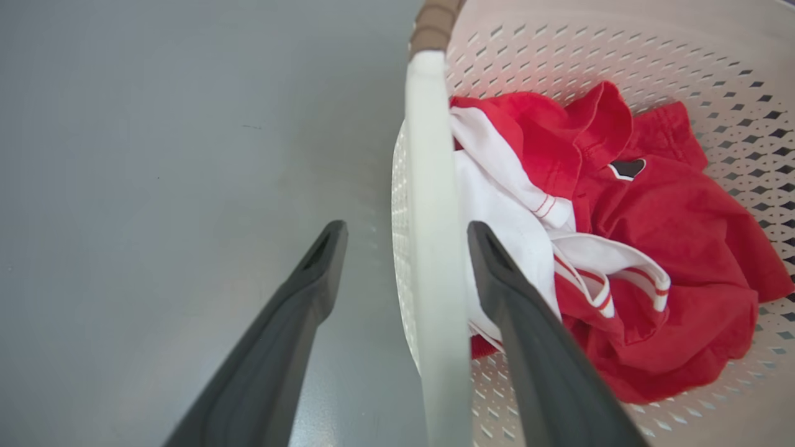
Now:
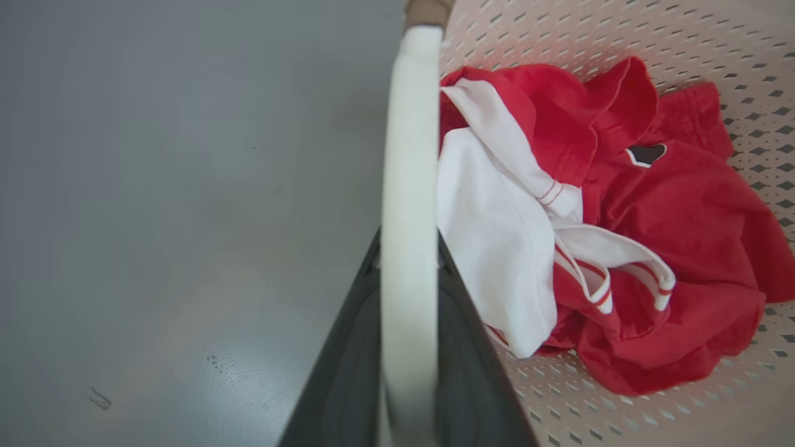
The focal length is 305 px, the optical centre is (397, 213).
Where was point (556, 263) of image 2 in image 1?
moved
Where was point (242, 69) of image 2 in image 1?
[235, 36]
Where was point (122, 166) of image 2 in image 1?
[66, 170]
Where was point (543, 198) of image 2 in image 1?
moved
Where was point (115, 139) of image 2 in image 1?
[59, 133]
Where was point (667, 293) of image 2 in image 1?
moved
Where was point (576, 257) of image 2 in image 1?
moved
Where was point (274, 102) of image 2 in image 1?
[278, 80]
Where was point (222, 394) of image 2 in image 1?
out of view
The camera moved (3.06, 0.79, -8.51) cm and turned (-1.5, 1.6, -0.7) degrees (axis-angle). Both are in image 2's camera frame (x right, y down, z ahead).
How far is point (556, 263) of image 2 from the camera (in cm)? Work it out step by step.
In image 1: it moved, so can't triangulate
Estimated depth ≈ 16.2 cm
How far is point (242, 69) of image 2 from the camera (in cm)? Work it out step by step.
In image 1: (235, 36)
Lens distortion: small
Without the rotation = (235, 36) rotated by (1.5, -1.6, 0.7) degrees = (224, 20)
Disparity in y = 20 − 69 = -49 px
Pixels from centre = 20 − 213 = -193 px
Depth = (focal length × move down − pixels from centre × move ahead) ÷ disparity = (305 × 0.79 − (-193) × (-8.51)) ÷ (-49) = (240.95 − 1642.43) ÷ (-49) = -1401.48 ÷ (-49) = 28.6 cm
